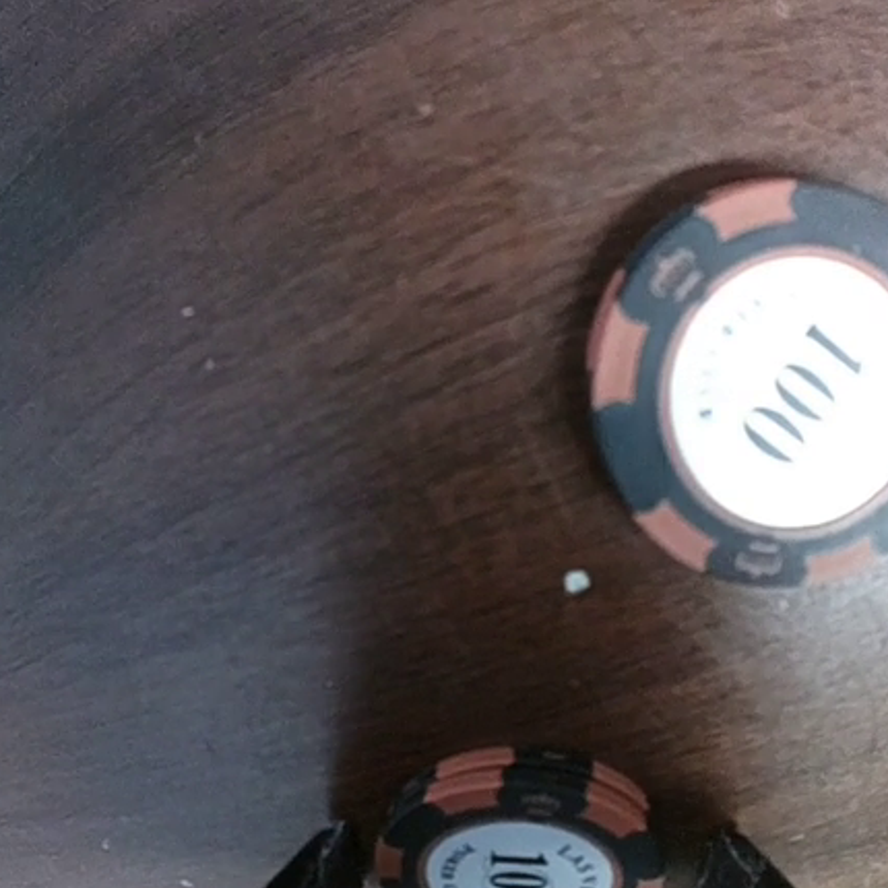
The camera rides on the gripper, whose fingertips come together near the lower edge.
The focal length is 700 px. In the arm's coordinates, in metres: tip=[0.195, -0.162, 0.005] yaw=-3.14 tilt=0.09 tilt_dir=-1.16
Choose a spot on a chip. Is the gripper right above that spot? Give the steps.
Chip: pixel (787, 356)
Where the gripper would land: (532, 870)
Gap right in the image ≈ 0.023 m
Gap up in the image ≈ 0.074 m
Image right, in the arm's axes = (cos(yaw), sin(yaw)) = (cos(-3.14), sin(-3.14)) = (-1.000, -0.002)
Image up, in the arm's axes = (-sin(yaw), cos(yaw)) = (0.002, -1.000)
Move = gap right × image right + gap up × image up = 0.023 × (-1.000, -0.002) + 0.074 × (0.002, -1.000) = (-0.023, -0.074) m
Goal = tip + move = (0.195, -0.162) + (-0.023, -0.074) = (0.172, -0.236) m
Distance to move = √((-0.023)² + (-0.074)²) = 0.077 m
Lined up (within 0.02 m)? 0.077 ≥ 0.02, so no
